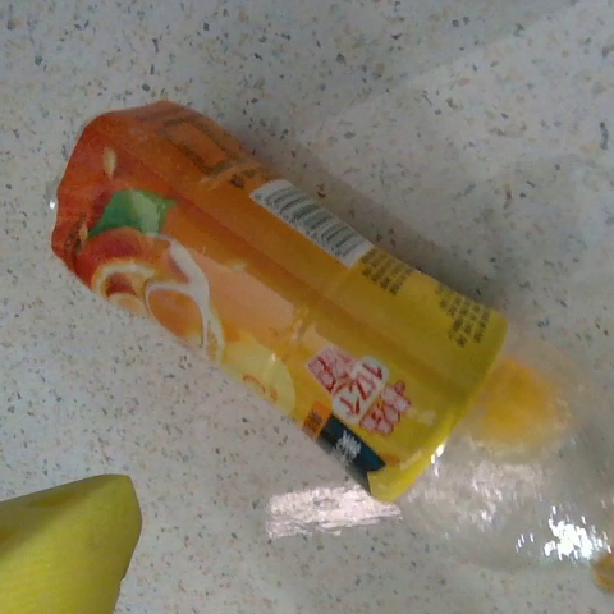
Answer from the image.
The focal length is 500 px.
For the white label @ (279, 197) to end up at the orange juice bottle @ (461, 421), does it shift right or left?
right
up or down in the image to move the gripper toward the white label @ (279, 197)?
up
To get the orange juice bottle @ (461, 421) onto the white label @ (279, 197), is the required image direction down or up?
up
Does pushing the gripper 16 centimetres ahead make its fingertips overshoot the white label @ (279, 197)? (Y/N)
Y
